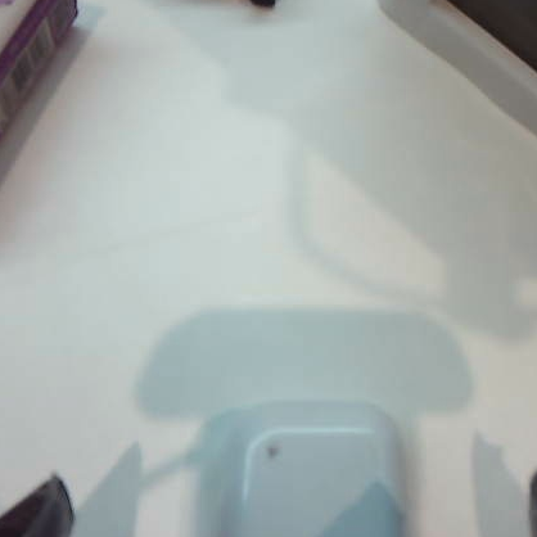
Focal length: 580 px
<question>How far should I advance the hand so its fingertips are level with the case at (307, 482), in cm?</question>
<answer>2.5 centimeters</answer>
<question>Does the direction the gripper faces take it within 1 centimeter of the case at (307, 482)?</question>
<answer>no</answer>
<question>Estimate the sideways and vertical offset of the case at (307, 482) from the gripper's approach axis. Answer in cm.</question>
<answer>left by 0.1 centimeters; down by 2.5 centimeters</answer>
